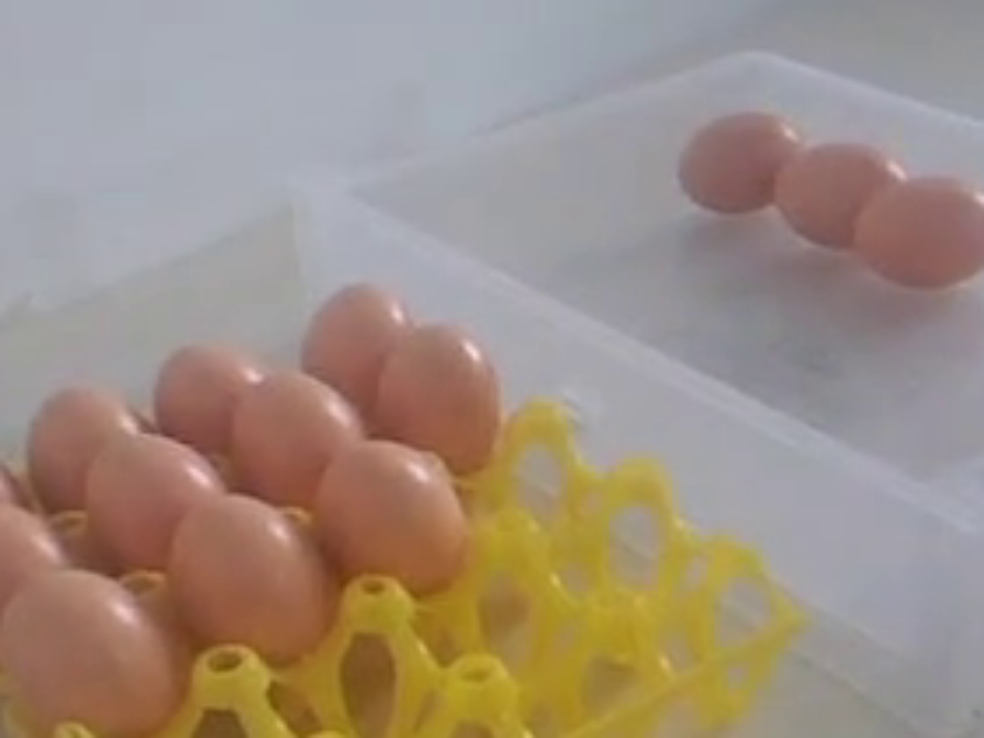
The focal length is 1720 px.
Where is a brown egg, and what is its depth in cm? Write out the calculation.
Location: (730, 162)
Edge pixels: (711, 207), (760, 114)
Size in the image = sqrt((760 - 711)**2 + (207 - 114)**2) = 105 px
Real size ~ 3.8 cm
Distance = focal length * real size / size in the image = 1720 * 3.8 / 105 = 62.2 cm
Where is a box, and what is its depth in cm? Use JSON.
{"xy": [684, 302], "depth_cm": 60.6}
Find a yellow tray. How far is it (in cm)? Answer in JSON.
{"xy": [597, 617], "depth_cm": 39.6}
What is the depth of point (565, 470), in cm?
43.6
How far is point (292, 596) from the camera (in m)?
0.384
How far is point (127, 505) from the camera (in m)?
0.408
